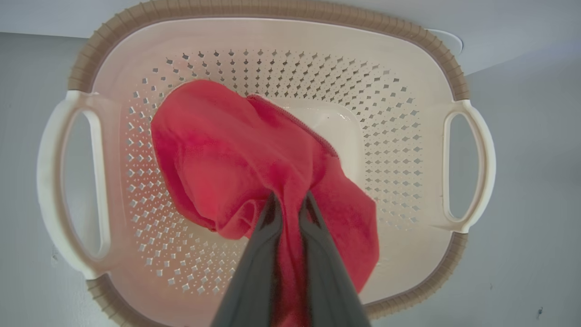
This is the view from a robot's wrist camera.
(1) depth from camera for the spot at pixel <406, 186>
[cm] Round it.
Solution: About 19 centimeters.
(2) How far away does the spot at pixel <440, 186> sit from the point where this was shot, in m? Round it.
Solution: Roughly 0.17 meters.
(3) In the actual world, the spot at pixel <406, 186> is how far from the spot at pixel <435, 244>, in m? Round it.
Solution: Roughly 0.05 meters in a straight line.
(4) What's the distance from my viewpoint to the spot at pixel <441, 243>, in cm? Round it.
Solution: I'd say 16 centimeters.
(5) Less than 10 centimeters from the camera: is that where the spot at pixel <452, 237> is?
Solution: nope
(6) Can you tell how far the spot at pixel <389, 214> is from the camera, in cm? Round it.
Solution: 20 centimeters from the camera.
